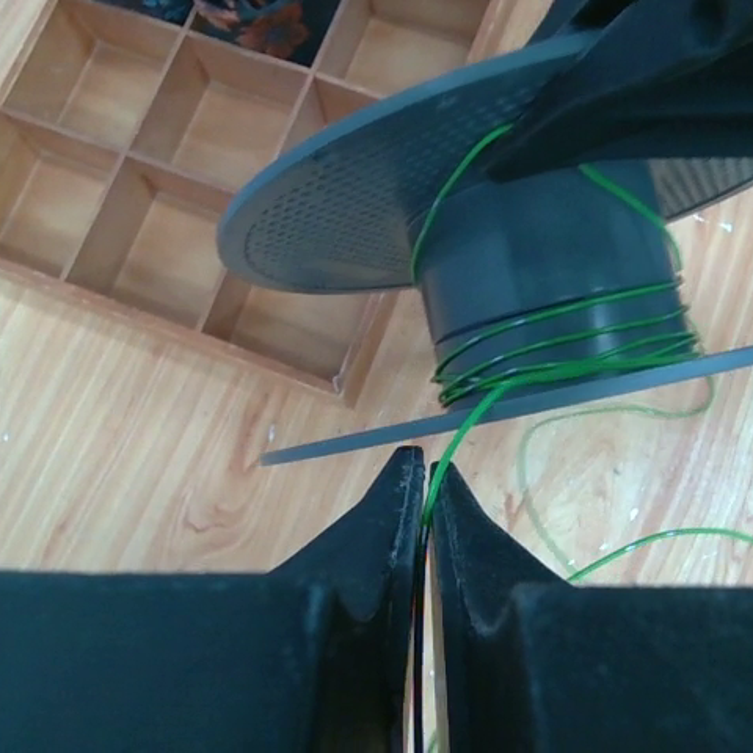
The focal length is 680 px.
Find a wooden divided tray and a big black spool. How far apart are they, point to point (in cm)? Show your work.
Wooden divided tray: pixel (145, 116), depth ≈ 39.4 cm
Big black spool: pixel (538, 243), depth ≈ 18.0 cm
Offset across the image ≈ 22.9 cm
Depth offset = 39.4 - 18.0 = 21.4 cm
Distance = sqrt(offset across the image^2 + depth offset^2) = sqrt(22.9^2 + 21.4^2) = 31.3 cm
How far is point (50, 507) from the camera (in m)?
0.402
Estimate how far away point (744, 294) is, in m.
0.416
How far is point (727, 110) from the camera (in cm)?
13.2
